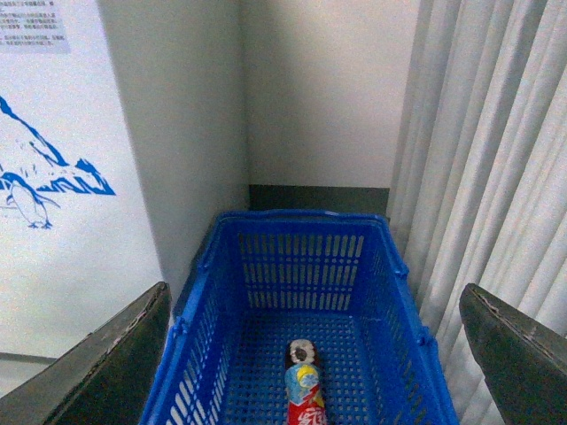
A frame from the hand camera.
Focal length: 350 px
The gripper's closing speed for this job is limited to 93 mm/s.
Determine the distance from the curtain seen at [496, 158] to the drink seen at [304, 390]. ~44.9 centimeters
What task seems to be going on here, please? The gripper seems to be picking up or placing a bottle-like item in a blue crate.
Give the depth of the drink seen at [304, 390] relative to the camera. ~58.0 centimeters
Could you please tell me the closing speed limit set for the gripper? The gripper's closing speed limit is 93 mm/s.
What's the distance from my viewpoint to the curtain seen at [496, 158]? ~42.9 centimeters
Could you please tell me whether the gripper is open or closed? The gripper is open.
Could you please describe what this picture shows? A gripper's two dark fingers are over a blue plastic crate holding a bottle-like item with a black top and a colourful label, with a pale panel bearing a blue design on the left and a white pleated surface on the right.
